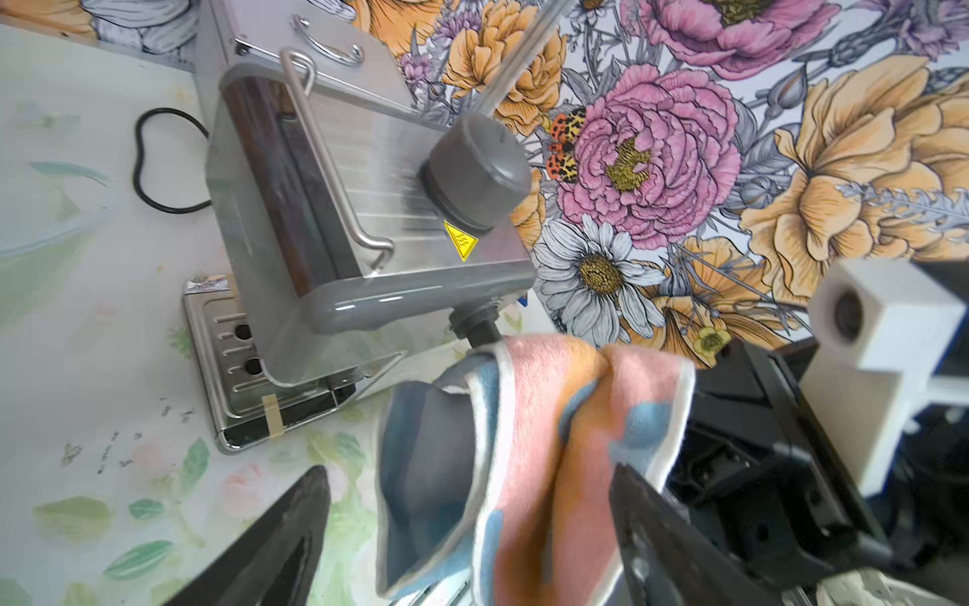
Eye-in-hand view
Q1. How much do I need to move up or down, in my own frame, to center the gripper on the grey cap? No need to be exact.
A1. up: 52 millimetres

Q2. Checking: how far is the grey cap from my camera right now? No need to be exact.
A2. 234 millimetres

Q3. Please say if the cloth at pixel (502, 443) is on the left or right of the tool.
A3. right

